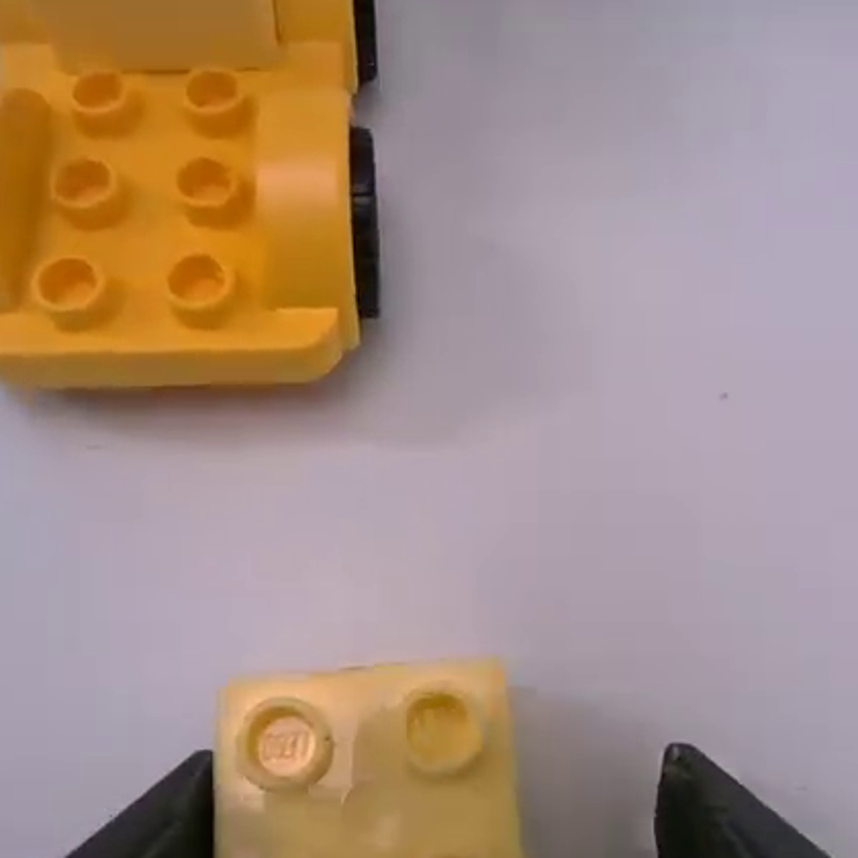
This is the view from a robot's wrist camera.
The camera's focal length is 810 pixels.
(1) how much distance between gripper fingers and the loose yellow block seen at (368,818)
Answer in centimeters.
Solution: 1.5 cm
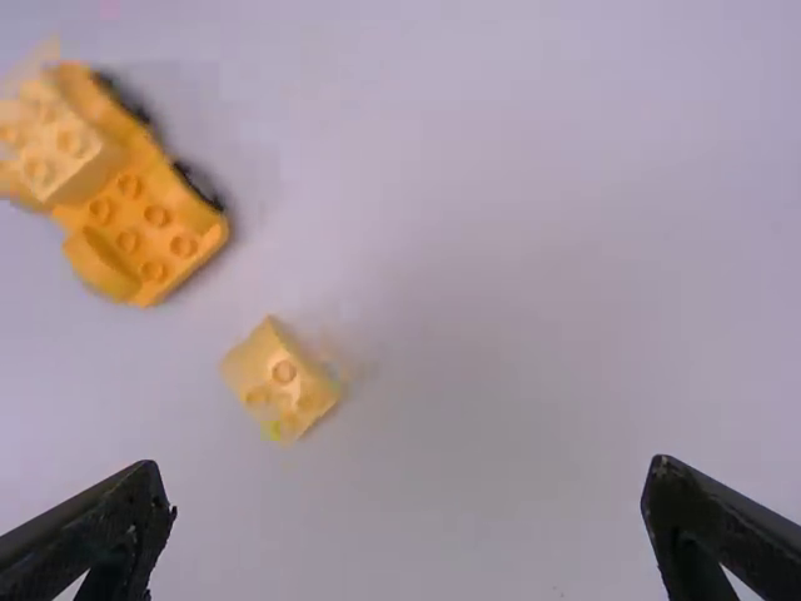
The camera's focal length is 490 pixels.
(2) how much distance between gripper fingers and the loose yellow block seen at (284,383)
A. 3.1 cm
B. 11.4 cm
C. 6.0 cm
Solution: B
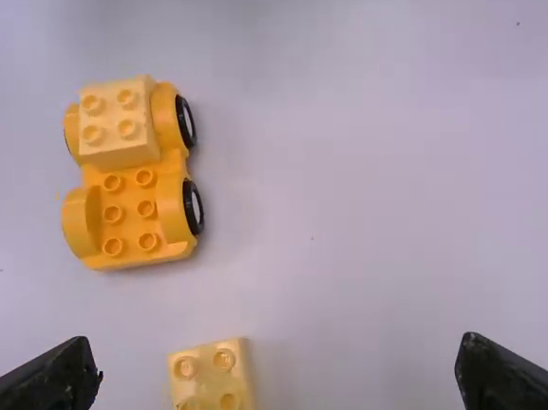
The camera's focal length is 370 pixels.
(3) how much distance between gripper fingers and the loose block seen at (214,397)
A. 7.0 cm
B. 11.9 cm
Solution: A
